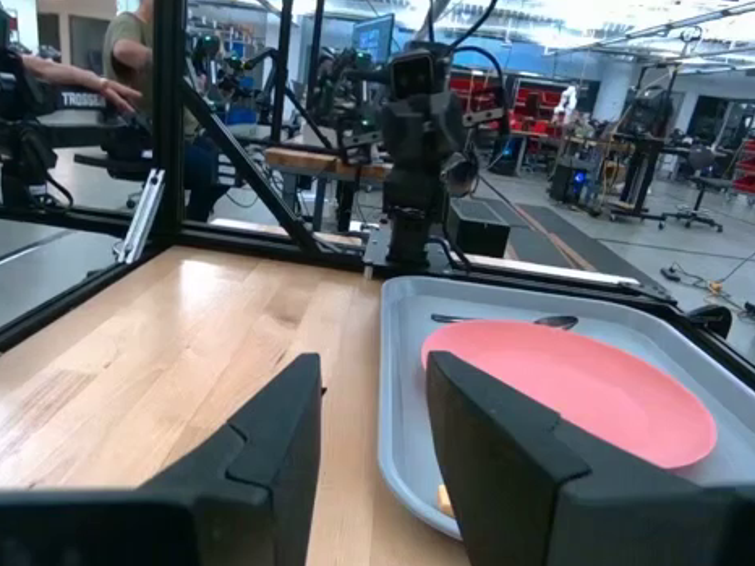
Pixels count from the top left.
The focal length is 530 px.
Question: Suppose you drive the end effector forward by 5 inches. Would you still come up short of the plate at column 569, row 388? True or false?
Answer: True.

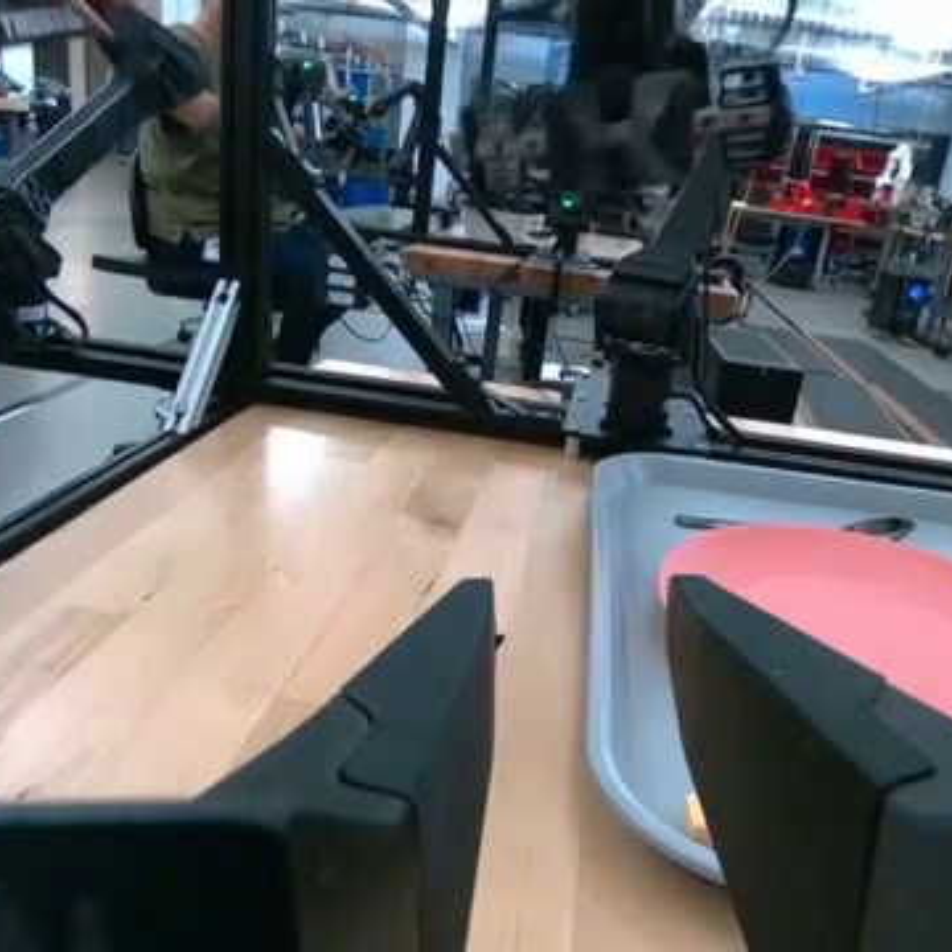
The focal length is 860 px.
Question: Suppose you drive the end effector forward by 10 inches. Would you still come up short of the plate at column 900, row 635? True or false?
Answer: True.

